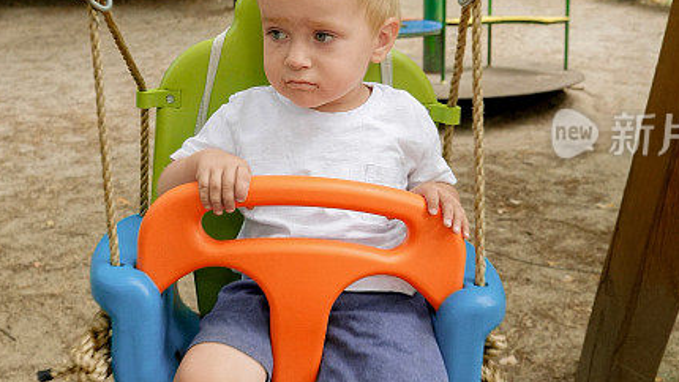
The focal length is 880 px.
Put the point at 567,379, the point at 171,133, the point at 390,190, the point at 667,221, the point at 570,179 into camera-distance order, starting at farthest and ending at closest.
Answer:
the point at 570,179
the point at 567,379
the point at 667,221
the point at 171,133
the point at 390,190

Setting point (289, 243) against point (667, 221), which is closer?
point (289, 243)

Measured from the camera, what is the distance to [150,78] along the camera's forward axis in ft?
22.9

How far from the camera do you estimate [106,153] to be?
5.32 ft

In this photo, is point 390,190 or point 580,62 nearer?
point 390,190

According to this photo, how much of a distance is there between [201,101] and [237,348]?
606 millimetres

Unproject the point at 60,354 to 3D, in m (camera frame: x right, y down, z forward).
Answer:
(-0.94, 0.55, 2.93)

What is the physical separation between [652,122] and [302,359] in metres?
1.19

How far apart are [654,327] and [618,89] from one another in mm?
4181

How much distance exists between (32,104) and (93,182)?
1.92 meters

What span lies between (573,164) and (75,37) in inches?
230

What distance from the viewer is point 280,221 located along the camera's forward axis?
5.60ft

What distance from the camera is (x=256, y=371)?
1.58 meters

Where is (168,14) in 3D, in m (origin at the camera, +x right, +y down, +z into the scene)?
(-1.98, -2.03, 9.92)

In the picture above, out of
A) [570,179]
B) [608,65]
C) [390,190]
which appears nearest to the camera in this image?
[390,190]

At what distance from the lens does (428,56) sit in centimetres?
643

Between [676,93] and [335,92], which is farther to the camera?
[676,93]

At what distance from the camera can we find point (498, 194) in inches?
172

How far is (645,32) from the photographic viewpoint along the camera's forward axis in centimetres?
868

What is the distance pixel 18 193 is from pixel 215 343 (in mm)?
3116

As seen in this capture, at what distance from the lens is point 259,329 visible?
1636mm

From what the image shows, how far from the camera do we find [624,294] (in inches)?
97.7

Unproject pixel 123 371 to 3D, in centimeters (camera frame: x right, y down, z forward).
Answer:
(-39, 33, 159)
